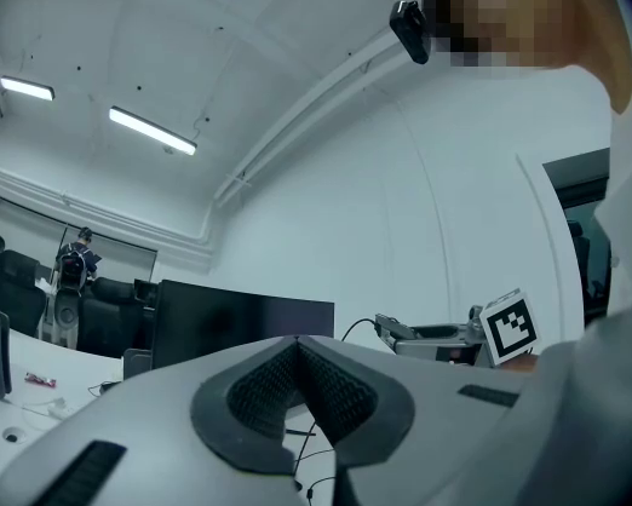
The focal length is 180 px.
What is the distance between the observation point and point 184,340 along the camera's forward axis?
0.33 m

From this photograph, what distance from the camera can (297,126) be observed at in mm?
1591

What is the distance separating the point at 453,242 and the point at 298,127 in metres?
1.65

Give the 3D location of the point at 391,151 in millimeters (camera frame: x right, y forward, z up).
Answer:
(556, 1176, 722)

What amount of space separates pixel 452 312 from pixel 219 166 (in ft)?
11.56

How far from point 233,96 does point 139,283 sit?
7.627ft

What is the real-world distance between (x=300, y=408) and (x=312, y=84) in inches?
107.35

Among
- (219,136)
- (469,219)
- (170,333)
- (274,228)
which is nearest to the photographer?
(170,333)

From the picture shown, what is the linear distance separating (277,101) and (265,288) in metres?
2.25

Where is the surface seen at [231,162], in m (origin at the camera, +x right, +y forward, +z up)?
(-1.406, 2.693, 1.535)

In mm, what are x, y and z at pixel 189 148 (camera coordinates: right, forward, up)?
(-1517, 1721, 1279)

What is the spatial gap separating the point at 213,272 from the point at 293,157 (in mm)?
2509

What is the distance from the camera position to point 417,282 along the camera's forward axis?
896 mm

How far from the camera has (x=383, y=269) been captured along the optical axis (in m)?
1.04

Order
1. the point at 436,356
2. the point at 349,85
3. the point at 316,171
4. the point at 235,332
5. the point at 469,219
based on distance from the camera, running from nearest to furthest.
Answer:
the point at 436,356 → the point at 235,332 → the point at 469,219 → the point at 349,85 → the point at 316,171

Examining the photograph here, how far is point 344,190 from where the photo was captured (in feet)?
4.62

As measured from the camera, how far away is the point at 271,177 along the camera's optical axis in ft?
8.01

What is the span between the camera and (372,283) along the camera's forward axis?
1.07 m

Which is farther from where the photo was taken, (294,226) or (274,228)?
(274,228)

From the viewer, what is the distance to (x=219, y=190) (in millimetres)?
2614

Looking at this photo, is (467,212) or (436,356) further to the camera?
(467,212)

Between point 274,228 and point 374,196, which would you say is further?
point 274,228

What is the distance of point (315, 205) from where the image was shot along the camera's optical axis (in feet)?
5.30
